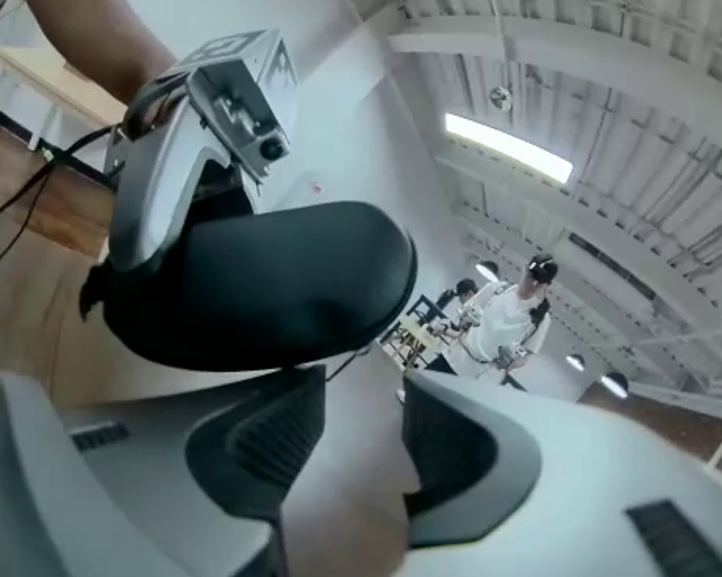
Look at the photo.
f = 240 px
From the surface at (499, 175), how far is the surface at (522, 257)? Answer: 207.6 cm
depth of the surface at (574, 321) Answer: 431.5 cm
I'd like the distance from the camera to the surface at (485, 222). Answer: 445.2 cm
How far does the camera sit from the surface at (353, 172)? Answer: 280.0 cm
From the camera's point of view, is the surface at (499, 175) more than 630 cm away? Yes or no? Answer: no
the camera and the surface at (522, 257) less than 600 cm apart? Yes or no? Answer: yes
